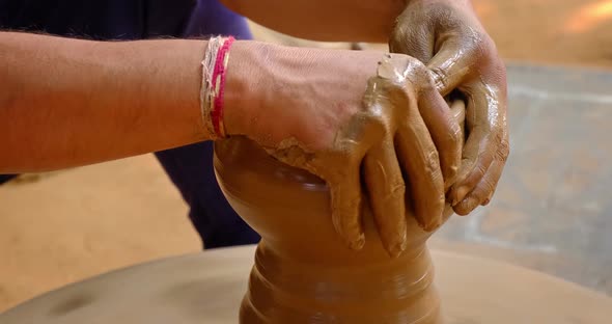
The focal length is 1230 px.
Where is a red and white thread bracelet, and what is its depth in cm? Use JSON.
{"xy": [215, 84], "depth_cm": 78.2}
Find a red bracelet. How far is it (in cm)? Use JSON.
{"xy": [220, 86], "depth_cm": 78.1}
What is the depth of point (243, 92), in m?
0.780
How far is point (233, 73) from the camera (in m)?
0.785
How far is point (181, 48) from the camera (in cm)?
80.2
